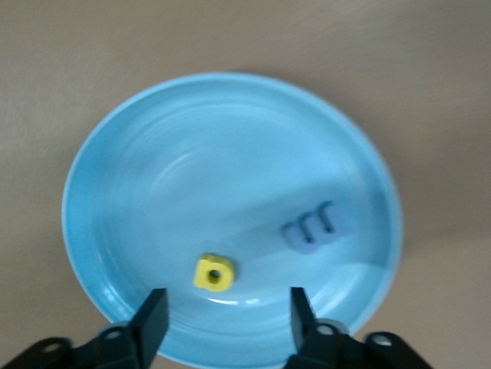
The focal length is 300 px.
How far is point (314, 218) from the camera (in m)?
0.183
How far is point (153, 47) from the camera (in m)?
0.162
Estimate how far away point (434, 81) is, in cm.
16.0
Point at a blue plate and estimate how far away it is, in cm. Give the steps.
Pixel: (209, 161)
Edges: (62, 221), (400, 221)
Size in pixels = 400 - 62 = 338 px
True size ≈ 19.2 cm
Distance from the camera = focal length × true size / size in pixels = 300 × 19.2 / 338 = 17.0 cm
